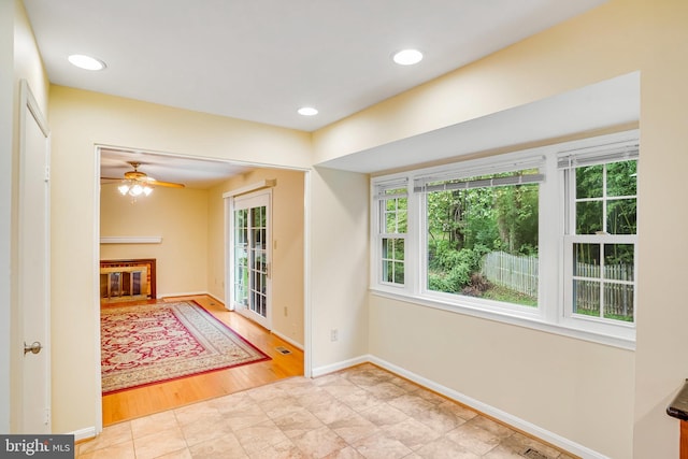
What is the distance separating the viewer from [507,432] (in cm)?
252

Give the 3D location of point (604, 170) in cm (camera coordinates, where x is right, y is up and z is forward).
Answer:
(165, 37, 227)

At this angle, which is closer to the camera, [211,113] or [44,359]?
[44,359]

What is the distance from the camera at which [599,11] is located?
5.18 ft

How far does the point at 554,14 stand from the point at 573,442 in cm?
247

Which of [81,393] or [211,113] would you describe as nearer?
[81,393]

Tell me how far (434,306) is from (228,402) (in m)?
1.94

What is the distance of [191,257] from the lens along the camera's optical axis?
7.76 metres

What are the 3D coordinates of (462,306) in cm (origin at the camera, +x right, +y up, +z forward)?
(99, -64, 297)

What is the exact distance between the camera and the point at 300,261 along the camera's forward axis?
4.25 meters

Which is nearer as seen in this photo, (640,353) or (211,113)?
(640,353)

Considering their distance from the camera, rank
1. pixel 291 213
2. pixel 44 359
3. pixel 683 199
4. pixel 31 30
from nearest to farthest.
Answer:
1. pixel 683 199
2. pixel 31 30
3. pixel 44 359
4. pixel 291 213

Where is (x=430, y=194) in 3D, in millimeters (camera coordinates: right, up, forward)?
(838, 344, 3465)

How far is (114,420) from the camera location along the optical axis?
8.79 ft

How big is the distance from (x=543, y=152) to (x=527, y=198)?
0.35 metres

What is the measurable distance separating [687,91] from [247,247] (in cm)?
550

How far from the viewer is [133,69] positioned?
7.15ft

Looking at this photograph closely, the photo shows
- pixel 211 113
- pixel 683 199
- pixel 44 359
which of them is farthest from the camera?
pixel 211 113

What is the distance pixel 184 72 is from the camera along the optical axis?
2.22 metres

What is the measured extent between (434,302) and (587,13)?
2303 millimetres

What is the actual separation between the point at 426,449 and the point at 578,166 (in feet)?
6.88

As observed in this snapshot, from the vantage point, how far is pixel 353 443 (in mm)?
2408

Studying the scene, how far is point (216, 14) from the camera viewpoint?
1627 millimetres
